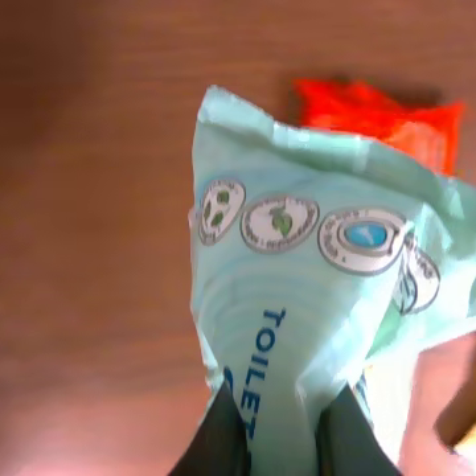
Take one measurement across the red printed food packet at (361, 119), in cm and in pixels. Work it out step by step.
Real span ≈ 8.9 cm
Endpoints: (304, 108), (456, 139)
Span in pixels = √((456 − 304)² + (139 − 108)²) = 155 px
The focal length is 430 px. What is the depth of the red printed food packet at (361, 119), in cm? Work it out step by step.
Distance = focal length × real span / span in pixels = 430 × 8.9 / 155 = 24.7 cm
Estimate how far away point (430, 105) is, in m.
0.266
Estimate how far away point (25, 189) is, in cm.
25.9
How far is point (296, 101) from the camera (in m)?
0.262
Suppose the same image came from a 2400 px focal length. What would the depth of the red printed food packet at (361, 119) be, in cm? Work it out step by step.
Distance = focal length × real span / span in pixels = 2400 × 8.9 / 155 = 137.8 cm
